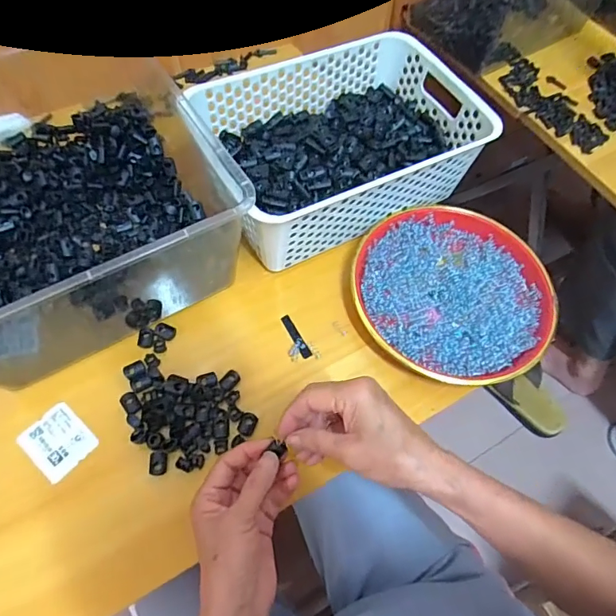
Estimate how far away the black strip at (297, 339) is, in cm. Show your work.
Opposite edges: (282, 316), (308, 358)
Physical span: about 5.2 cm
Apparent span = sqrt((308 - 282)^2 + (358 - 316)^2) = 49 px
Focal length: about 450 px
Distance from the camera = focal length * physical span / apparent span = 450 * 5.2 / 49 = 47.8 cm
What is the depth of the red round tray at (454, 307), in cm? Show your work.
Opposite edges: (352, 296), (556, 296)
Physical span: about 22.6 cm
Apparent span = 556 - 352 = 204 px
Distance from the camera = focal length * physical span / apparent span = 450 * 22.6 / 204 = 49.9 cm
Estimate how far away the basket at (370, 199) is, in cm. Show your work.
Opposite edges: (242, 228), (501, 118)
Physical span: about 33.2 cm
Apparent span = sqrt((501 - 242)^2 + (228 - 118)^2) = 281 px
Distance from the camera = focal length * physical span / apparent span = 450 * 33.2 / 281 = 53.2 cm
